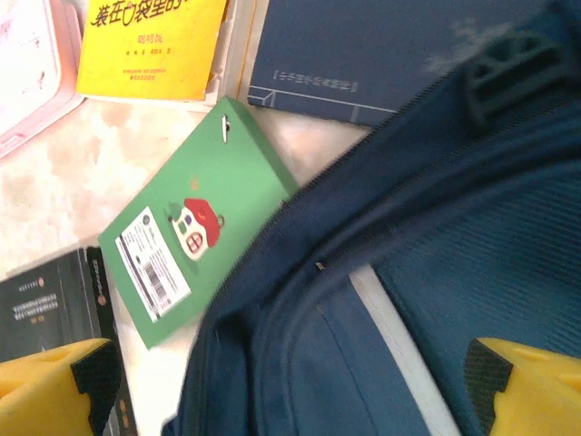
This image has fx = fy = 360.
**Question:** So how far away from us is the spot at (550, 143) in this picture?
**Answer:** Estimated at 11.2 centimetres.

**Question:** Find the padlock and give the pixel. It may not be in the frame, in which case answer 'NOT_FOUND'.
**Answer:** NOT_FOUND

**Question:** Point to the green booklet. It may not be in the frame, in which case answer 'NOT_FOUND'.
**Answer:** (200, 226)

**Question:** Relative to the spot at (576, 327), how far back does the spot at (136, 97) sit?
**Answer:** About 12.9 centimetres further away.

